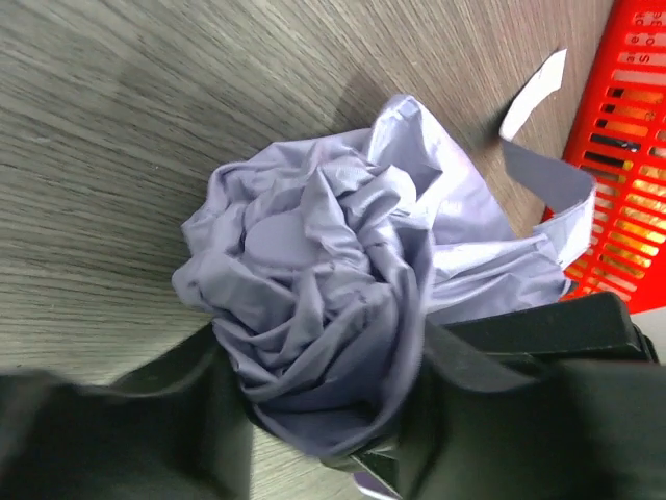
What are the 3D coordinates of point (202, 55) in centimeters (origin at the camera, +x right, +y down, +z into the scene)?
(-3.4, -5.1, 10.6)

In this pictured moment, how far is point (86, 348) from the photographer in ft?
0.38

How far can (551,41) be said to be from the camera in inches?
10.68

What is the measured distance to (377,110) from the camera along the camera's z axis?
0.17 meters

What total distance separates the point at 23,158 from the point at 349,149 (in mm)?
89

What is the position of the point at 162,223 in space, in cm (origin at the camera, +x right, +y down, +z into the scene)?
(-5.0, -0.8, 11.8)

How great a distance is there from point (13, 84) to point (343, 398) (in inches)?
3.83

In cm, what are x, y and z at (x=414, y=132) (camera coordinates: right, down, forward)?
(3.1, -4.6, 15.6)

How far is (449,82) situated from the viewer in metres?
0.20

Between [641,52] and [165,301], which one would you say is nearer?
[165,301]

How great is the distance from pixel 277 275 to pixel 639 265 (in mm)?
438

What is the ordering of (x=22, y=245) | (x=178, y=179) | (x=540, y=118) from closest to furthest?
(x=22, y=245)
(x=178, y=179)
(x=540, y=118)

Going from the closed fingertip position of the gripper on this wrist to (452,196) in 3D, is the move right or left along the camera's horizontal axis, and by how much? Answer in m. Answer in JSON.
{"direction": "right", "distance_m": 0.056}

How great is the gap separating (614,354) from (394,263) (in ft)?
0.32

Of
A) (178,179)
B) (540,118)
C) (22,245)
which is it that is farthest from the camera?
(540,118)

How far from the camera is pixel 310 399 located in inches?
3.84

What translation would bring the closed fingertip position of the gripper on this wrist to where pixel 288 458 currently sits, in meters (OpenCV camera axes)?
(-0.024, 0.105, 0.093)

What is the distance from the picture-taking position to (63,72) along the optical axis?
0.09 m

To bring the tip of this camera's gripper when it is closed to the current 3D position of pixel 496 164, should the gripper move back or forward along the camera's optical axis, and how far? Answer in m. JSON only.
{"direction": "forward", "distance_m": 0.141}

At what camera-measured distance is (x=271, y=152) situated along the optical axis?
129mm

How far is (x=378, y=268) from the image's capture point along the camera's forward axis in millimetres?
105

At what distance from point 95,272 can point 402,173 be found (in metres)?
0.09

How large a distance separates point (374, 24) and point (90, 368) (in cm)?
14.7

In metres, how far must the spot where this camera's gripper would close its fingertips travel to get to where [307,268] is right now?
0.05

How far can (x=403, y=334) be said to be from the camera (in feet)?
0.32

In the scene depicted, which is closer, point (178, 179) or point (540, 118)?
point (178, 179)

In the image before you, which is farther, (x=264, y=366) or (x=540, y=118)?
(x=540, y=118)
